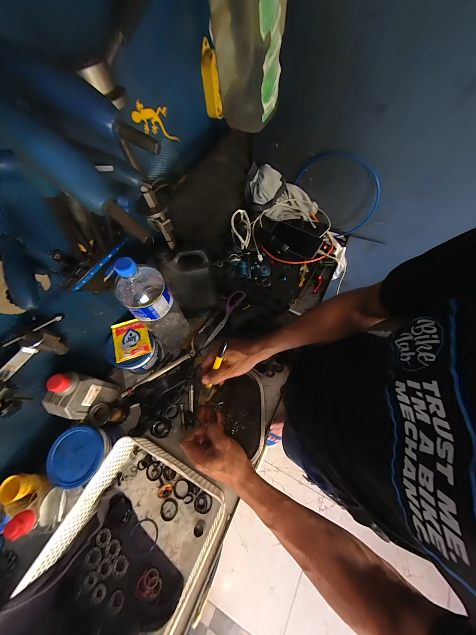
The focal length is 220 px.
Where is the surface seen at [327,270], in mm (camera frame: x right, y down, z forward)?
(283, -149, 680)

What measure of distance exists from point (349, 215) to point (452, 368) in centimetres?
63.9

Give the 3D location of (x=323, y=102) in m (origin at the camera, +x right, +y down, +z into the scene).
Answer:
(0.190, -0.474, 0.477)

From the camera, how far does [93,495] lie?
0.42 meters

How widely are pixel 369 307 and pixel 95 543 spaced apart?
0.69 m

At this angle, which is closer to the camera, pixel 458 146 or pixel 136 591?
pixel 136 591

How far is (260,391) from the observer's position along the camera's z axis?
20.54 inches

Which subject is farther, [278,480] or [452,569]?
[278,480]

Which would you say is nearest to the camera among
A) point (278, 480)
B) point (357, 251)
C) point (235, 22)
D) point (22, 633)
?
point (235, 22)

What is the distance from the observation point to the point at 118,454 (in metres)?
0.44

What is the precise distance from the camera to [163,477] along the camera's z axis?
46.2cm

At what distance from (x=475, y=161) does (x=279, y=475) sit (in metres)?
1.42

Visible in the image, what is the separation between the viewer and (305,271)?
69.3 centimetres

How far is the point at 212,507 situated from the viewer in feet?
1.44

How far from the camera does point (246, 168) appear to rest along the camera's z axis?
2.047 ft

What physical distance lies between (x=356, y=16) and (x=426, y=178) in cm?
46.4

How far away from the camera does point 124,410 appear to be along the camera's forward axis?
1.753 ft

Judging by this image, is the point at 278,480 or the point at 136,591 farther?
the point at 278,480

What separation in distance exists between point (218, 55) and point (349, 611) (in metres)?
0.63

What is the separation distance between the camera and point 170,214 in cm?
44.8

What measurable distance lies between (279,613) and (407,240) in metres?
1.61

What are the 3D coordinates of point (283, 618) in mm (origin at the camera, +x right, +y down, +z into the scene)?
(197, 1312, 939)

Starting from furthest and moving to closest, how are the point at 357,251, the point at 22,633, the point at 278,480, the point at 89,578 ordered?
the point at 278,480, the point at 357,251, the point at 89,578, the point at 22,633
